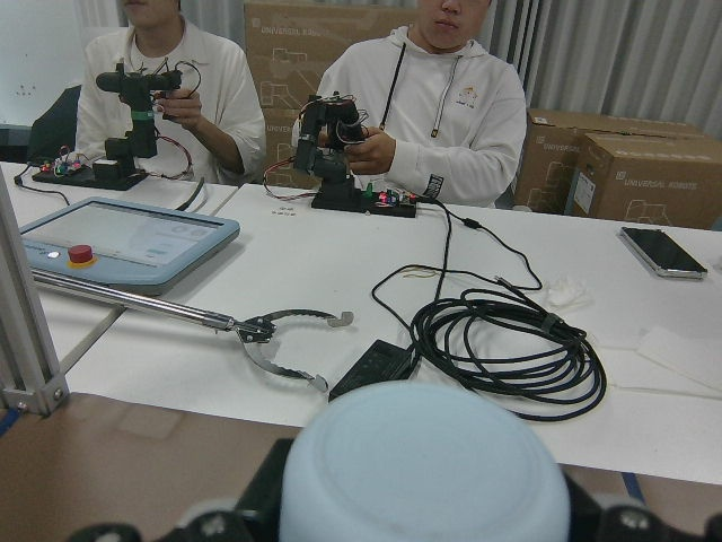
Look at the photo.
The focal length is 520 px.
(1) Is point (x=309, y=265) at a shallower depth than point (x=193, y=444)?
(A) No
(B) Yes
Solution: (A) No
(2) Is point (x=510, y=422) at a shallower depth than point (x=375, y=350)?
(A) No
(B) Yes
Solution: (B) Yes
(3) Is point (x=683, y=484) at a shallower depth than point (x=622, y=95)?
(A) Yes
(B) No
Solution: (A) Yes
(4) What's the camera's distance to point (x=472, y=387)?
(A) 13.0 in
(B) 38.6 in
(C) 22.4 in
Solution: (C) 22.4 in
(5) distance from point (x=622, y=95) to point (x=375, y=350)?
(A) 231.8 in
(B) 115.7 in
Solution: (B) 115.7 in
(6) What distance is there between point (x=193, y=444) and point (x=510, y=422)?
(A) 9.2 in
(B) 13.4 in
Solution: (B) 13.4 in
